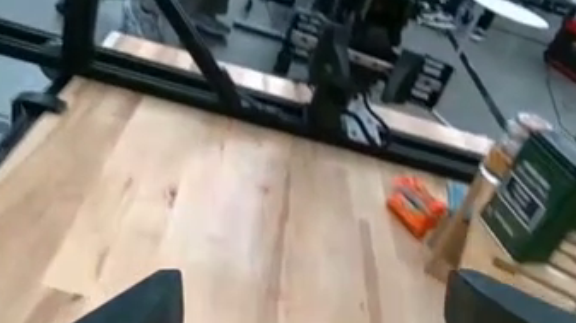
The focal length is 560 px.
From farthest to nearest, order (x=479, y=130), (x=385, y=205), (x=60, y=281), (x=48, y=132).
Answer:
(x=479, y=130) → (x=385, y=205) → (x=48, y=132) → (x=60, y=281)

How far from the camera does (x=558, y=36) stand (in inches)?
173.91

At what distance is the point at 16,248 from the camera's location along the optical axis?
0.487m

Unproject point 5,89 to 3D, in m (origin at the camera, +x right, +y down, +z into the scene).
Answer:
(-1.079, -0.273, 2.098)

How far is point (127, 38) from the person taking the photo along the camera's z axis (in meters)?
0.911

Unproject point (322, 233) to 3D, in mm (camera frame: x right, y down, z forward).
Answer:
(39, 84, 642)

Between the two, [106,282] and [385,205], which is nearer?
[106,282]

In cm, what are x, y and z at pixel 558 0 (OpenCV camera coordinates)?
(215.5, -127.4, 463.4)

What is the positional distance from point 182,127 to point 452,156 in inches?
16.55

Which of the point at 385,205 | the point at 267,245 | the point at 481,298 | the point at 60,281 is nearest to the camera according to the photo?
the point at 481,298

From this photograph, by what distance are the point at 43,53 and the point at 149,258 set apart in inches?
15.34

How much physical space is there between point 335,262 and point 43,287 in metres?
0.300

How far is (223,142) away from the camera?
74.1 centimetres

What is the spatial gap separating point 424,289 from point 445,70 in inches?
9.35

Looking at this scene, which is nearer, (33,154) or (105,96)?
(33,154)

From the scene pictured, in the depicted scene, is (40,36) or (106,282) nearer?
(106,282)

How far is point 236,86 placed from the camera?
2.762ft

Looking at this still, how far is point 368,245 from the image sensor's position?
0.649m

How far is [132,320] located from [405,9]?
563mm

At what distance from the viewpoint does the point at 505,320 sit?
0.277 ft

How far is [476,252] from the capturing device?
1.291ft

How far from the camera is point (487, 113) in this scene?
3408mm

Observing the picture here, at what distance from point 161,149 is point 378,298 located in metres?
0.317
